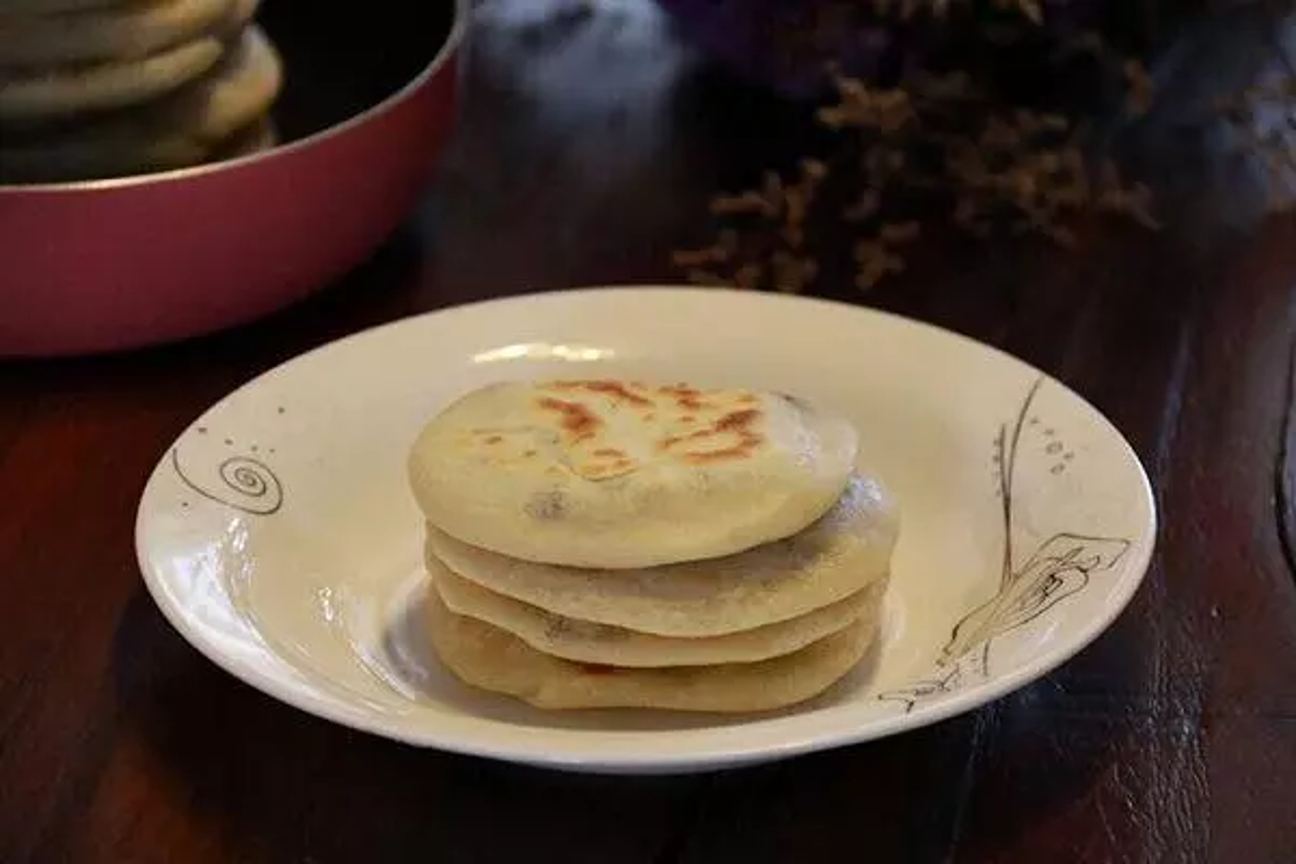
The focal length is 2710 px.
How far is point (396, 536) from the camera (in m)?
0.63
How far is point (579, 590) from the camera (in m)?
0.55
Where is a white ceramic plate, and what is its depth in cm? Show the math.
Position in the image: (923, 417)
Opposite edges: (137, 530), (1148, 504)
Apparent span = sqrt((1148 - 137)**2 + (530 - 504)**2) = 1011 px
Actual span ~ 22.8 cm
Depth = focal length * actual span / apparent span = 2710 * 22.8 / 1011 = 61.1 cm
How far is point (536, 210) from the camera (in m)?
0.79
